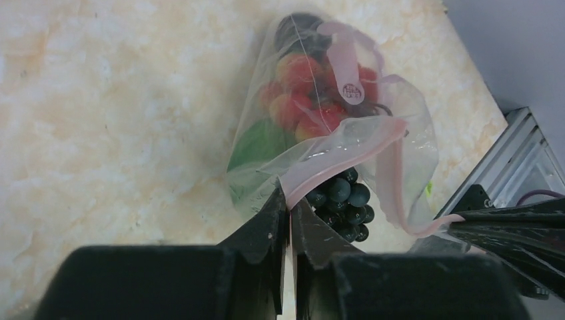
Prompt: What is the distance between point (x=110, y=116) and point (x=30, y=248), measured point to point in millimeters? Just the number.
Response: 137

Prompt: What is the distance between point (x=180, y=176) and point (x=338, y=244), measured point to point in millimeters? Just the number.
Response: 261

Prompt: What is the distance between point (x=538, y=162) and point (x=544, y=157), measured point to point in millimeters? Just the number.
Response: 23

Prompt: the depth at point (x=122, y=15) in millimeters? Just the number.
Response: 299

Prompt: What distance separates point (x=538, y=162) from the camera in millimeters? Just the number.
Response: 546

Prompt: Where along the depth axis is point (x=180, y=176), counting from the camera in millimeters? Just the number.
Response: 307

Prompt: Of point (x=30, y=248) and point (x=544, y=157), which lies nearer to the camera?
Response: point (x=30, y=248)

